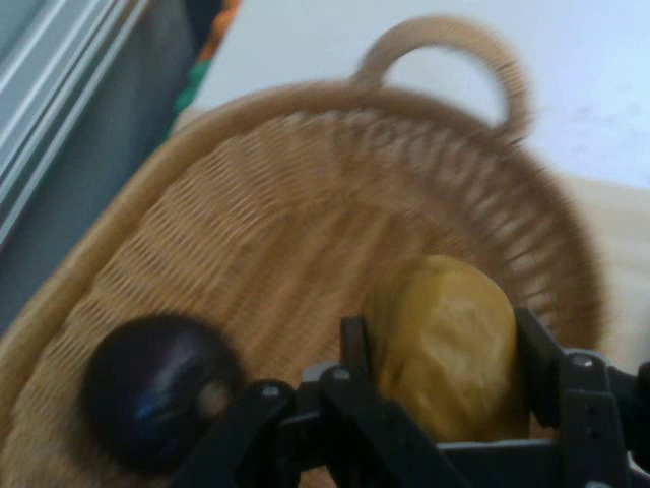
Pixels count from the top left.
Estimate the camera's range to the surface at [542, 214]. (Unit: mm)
363mm

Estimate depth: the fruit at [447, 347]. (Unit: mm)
154mm

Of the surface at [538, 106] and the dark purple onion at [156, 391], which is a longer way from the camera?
The surface at [538, 106]

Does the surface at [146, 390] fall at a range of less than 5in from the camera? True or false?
False

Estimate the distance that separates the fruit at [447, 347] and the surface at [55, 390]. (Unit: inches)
9in

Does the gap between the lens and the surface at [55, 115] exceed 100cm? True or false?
False

